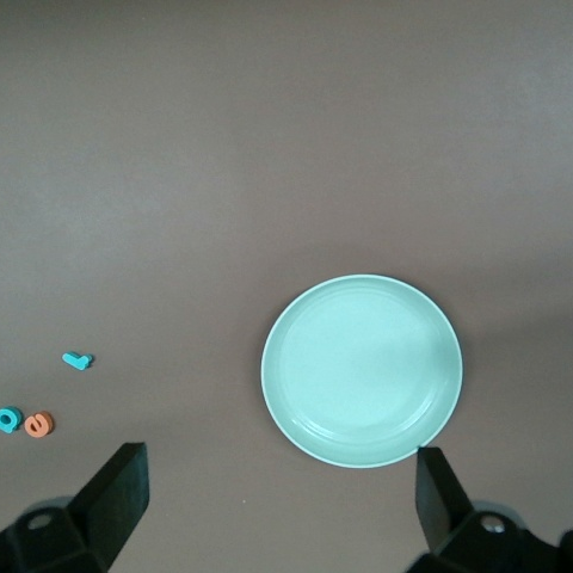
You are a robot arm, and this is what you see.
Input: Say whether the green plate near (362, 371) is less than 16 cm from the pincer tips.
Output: no
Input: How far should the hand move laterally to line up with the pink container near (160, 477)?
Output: I don't see any pink container in this image.
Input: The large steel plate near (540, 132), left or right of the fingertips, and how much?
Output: There isn't a large steel plate in this view.
